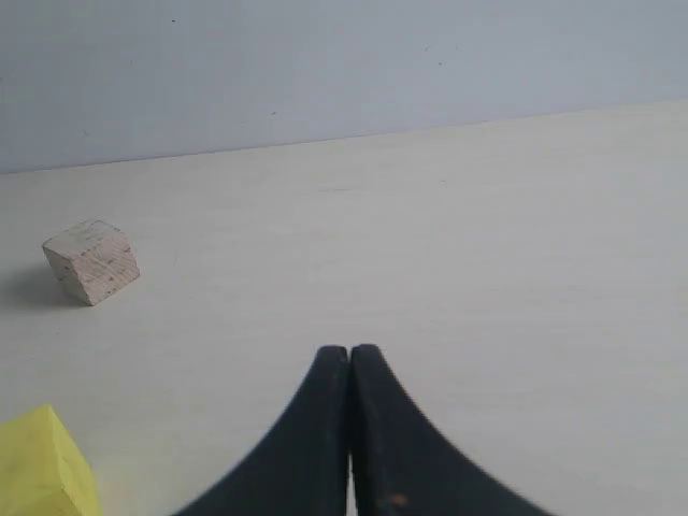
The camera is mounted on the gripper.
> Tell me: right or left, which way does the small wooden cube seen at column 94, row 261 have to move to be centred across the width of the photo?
right
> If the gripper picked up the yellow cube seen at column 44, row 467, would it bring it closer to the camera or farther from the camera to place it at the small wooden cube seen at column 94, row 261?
farther
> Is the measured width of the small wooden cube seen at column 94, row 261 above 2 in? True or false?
True.
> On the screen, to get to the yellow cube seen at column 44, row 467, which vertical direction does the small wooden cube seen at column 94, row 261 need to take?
down
